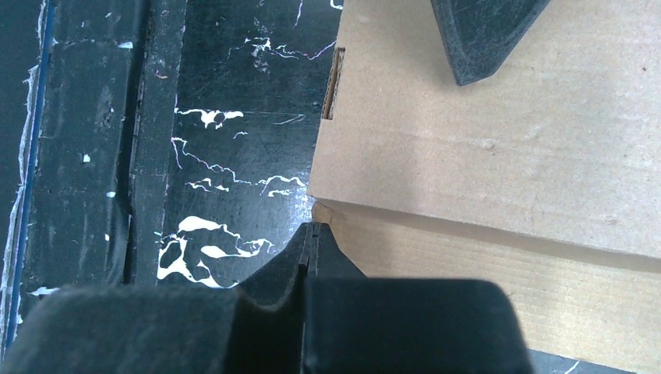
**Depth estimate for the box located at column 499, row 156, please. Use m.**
Around 0.119 m

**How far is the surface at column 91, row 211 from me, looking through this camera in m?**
Around 0.214 m

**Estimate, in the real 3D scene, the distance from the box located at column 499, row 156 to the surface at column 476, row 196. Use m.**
Around 0.016 m

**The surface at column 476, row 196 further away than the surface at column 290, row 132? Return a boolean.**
False

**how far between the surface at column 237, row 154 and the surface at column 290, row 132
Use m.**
Around 0.034 m

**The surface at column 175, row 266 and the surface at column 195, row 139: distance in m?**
Around 0.076 m

